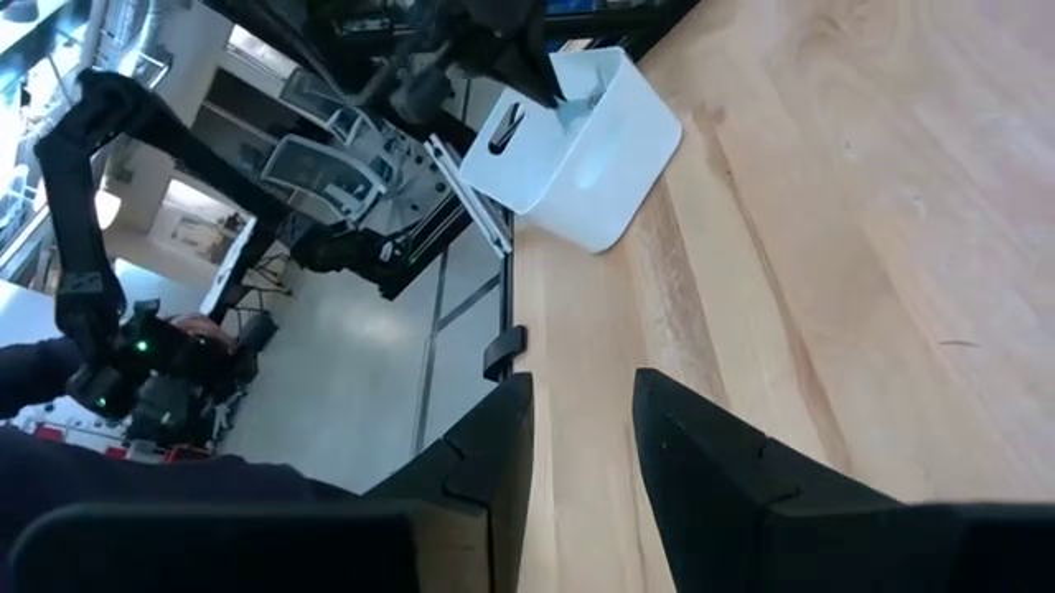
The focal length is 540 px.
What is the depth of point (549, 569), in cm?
33.5
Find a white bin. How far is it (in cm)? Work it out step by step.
Pixel: (569, 175)
Endpoints: (527, 219), (628, 59)
Apparent size = sqrt((628 - 527)**2 + (219 - 59)**2) = 189 px
Real size ~ 12.8 cm
Distance = focal length * real size / apparent size = 540 * 12.8 / 189 = 36.6 cm
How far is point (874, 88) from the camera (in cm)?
29.4
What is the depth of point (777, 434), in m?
0.257
